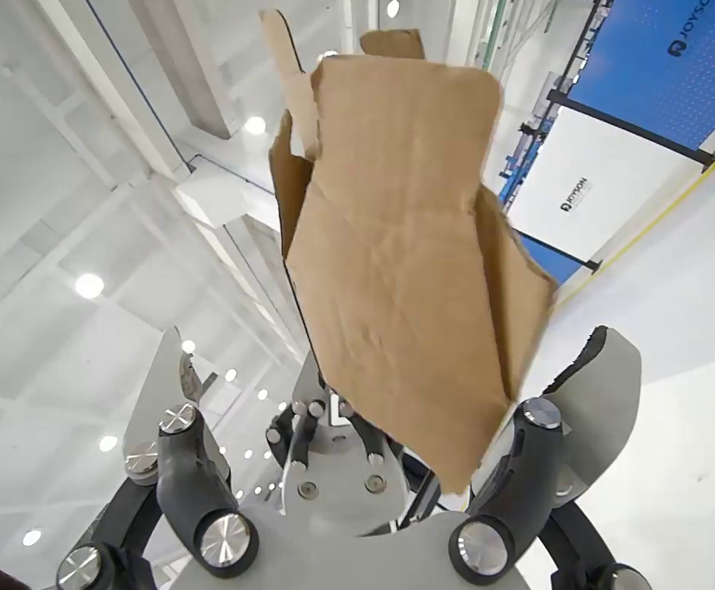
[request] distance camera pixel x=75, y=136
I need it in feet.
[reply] Approx. 9.0 feet
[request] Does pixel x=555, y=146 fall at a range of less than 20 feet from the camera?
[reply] Yes
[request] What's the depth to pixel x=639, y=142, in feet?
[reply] Approx. 7.7 feet
